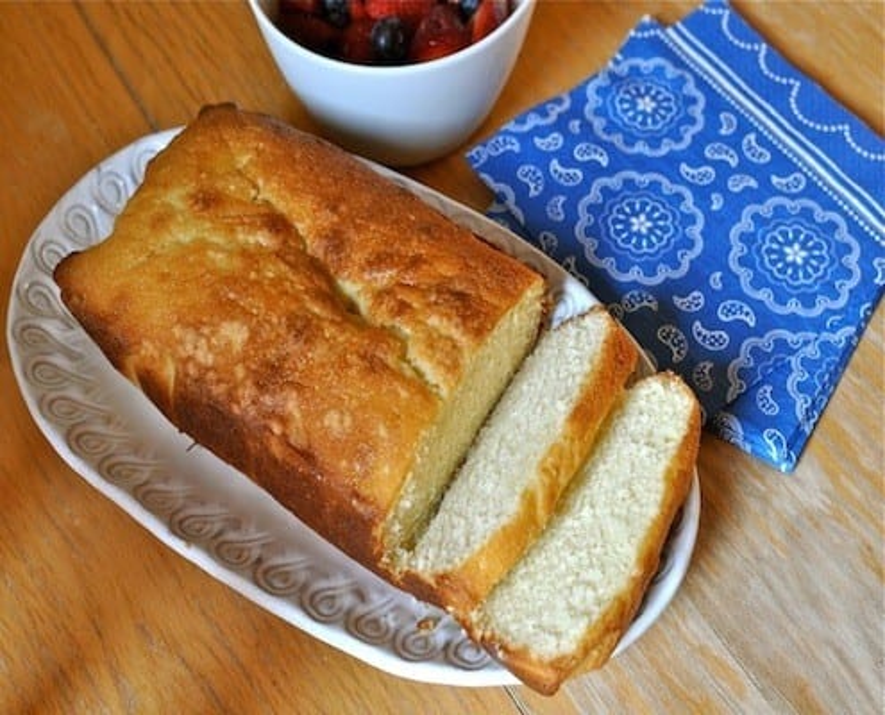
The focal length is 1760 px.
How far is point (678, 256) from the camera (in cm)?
73.4
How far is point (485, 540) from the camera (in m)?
0.619
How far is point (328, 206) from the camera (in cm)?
67.6
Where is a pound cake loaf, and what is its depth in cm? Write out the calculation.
Pixel: (306, 324)
Endpoints: (134, 195), (467, 442)
Size in pixels = √((467 - 134)² + (442 - 195)²) = 415 px
True size ≈ 15.5 cm
Depth = focal length × true size / size in pixels = 1760 × 15.5 / 415 = 65.7 cm
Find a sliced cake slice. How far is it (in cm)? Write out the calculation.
Pixel: (598, 542)
Endpoints: (519, 674), (687, 388)
Size in pixels = √((687 - 519)² + (674 - 388)²) = 332 px
True size ≈ 11.9 cm
Depth = focal length × true size / size in pixels = 1760 × 11.9 / 332 = 63.1 cm
